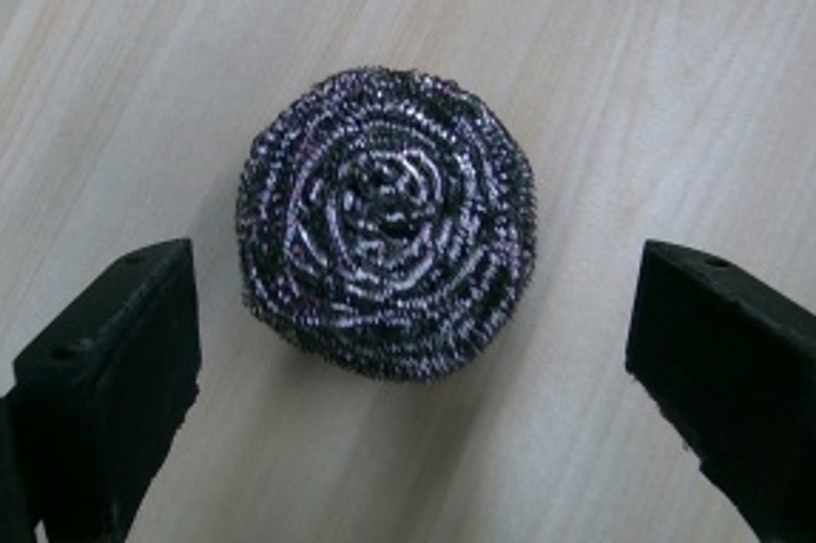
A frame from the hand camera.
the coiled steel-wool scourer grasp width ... 53 millimeters
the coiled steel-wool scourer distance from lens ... 105 millimeters
